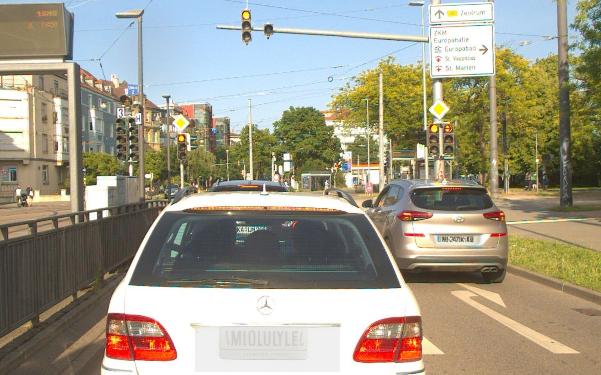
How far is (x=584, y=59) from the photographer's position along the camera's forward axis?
75.1 feet

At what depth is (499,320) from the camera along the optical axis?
820cm

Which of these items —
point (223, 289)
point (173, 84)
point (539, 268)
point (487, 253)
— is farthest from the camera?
point (173, 84)

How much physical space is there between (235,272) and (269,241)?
0.22 metres

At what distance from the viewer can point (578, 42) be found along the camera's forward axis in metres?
27.2

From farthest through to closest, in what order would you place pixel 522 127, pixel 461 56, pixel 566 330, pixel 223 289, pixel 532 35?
pixel 522 127 → pixel 532 35 → pixel 461 56 → pixel 566 330 → pixel 223 289

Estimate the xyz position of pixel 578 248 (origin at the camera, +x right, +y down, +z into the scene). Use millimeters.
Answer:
(5458, 1141, 13838)

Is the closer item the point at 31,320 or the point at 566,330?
the point at 31,320

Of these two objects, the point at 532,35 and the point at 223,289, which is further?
the point at 532,35

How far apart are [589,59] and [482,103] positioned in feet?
95.0

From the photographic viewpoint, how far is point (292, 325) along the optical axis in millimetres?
3255

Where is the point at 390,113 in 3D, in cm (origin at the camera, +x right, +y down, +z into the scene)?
(895, -710, 6972)

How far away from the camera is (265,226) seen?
3539 millimetres

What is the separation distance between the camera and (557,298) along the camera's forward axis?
9.89m

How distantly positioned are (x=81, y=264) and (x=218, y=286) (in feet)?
16.8

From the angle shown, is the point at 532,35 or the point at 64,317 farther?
the point at 532,35

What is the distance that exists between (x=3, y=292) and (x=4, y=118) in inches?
2872

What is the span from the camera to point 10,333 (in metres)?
5.54

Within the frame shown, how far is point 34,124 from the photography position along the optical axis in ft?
244

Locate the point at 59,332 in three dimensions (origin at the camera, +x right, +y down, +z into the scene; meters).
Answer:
(-2.22, 1.27, 6.26)

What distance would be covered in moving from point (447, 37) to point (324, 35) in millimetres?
3397

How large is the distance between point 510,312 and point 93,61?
61.7 feet

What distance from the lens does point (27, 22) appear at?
27.0 ft
